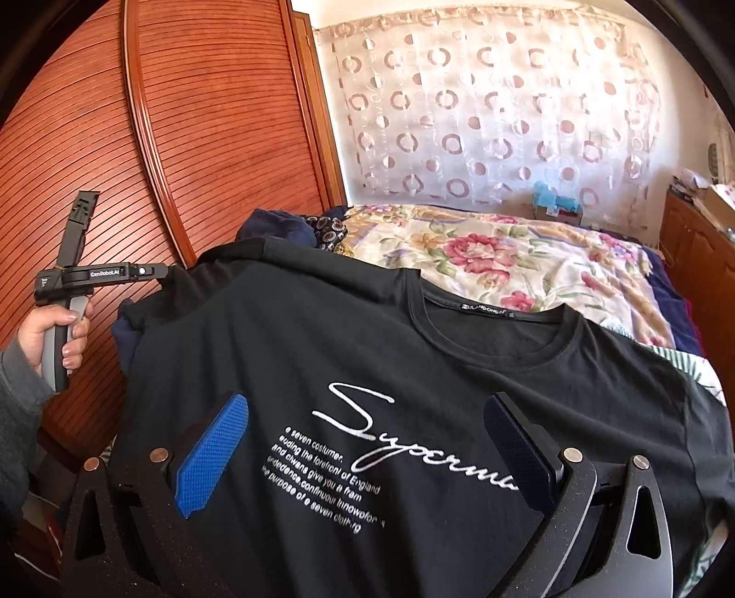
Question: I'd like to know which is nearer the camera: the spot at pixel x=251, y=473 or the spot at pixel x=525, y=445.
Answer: The spot at pixel x=525, y=445

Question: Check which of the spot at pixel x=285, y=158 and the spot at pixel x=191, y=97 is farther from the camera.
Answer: The spot at pixel x=285, y=158

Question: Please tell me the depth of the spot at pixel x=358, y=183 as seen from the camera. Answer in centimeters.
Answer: 193.2 centimeters

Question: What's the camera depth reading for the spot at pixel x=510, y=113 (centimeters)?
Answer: 116.7 centimeters

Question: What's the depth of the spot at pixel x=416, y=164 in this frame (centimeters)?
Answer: 165.0 centimeters

